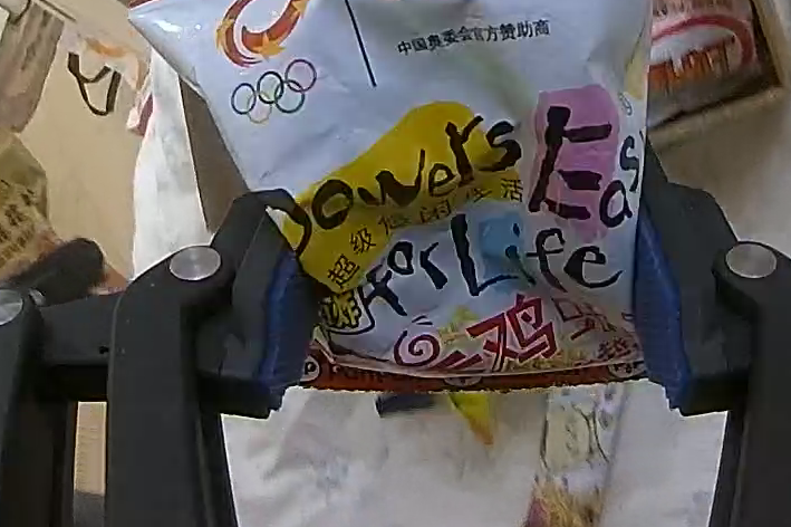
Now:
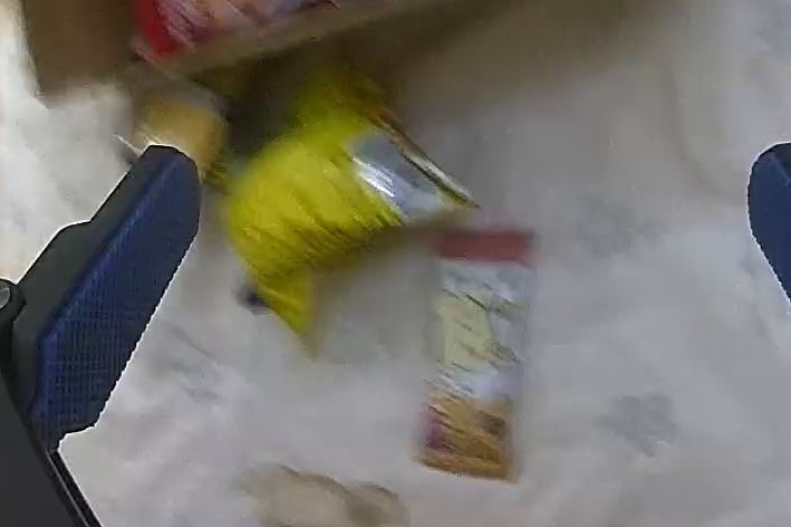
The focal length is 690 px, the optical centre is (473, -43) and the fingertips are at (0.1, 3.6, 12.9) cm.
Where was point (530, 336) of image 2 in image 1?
[621, 440]
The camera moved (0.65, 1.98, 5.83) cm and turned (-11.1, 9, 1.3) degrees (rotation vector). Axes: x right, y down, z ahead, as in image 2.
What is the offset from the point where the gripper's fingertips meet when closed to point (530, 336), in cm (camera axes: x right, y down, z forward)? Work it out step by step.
Same point in image 1: (621, 440)
Lens distortion: too large to triangulate
Depth by eye ≈ 21.4 cm
Right of the camera ≈ 2.0 cm
Down from the camera ≈ 13.2 cm
From the fingertips = (right, down, depth) - fingertips = (2.0, 13.2, 21.4) - (0.1, 3.6, 12.9) = (1.9, 9.6, 8.5) cm
Would the fingertips close on that exact spot? no
